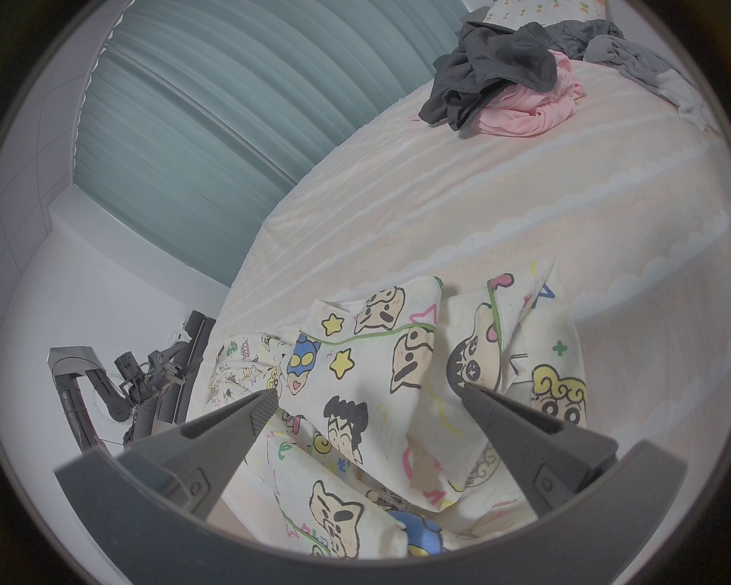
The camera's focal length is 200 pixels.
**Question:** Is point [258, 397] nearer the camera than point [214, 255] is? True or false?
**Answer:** True

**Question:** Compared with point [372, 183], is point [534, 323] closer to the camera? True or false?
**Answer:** True

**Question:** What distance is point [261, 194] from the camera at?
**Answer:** ~1347 mm

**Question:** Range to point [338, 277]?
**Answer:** ~254 mm

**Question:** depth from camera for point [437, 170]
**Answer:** ~229 mm

